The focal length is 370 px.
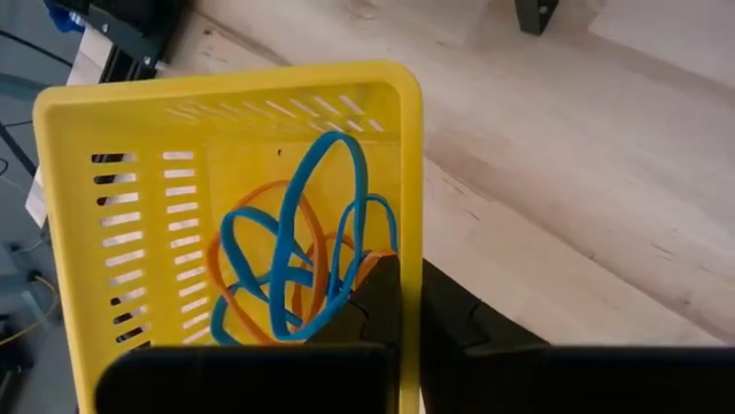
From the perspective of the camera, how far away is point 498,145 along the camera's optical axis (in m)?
0.30

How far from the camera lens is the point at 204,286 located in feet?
0.52

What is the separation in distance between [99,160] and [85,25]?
0.59 metres

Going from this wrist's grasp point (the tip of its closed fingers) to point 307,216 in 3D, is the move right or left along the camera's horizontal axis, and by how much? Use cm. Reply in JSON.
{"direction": "left", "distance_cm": 3.5}

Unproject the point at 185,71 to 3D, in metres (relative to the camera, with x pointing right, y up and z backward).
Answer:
(-0.228, 0.171, -0.455)

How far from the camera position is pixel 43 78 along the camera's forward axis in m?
2.16

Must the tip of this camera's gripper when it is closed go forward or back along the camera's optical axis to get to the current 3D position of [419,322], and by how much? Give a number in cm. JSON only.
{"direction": "back", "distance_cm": 2.7}

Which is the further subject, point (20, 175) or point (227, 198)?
point (20, 175)

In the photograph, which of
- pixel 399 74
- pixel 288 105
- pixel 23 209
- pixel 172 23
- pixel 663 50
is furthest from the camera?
pixel 23 209

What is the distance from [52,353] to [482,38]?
2834mm

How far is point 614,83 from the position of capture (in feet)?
0.86

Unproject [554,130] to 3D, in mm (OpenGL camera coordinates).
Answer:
(138, 60, -279)

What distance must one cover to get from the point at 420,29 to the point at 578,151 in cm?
16.7

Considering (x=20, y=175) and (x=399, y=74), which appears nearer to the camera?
(x=399, y=74)

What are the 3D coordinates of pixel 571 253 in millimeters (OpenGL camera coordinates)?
(148, -32, -273)

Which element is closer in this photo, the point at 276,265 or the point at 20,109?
the point at 276,265

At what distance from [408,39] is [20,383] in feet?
10.40

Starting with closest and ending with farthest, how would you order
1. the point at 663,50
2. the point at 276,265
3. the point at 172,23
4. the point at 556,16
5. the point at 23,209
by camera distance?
the point at 276,265 → the point at 663,50 → the point at 556,16 → the point at 172,23 → the point at 23,209

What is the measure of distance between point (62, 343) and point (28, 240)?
709mm

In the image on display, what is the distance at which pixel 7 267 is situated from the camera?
2276mm

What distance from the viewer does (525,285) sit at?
28.7 centimetres

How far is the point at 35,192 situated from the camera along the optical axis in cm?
61.2

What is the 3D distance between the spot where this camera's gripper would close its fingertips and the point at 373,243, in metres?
0.04

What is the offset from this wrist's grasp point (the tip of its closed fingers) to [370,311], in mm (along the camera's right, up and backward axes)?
(-10, 0, 38)

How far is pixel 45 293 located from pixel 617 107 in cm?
289.3

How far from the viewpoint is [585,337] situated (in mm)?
269

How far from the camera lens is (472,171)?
305 mm
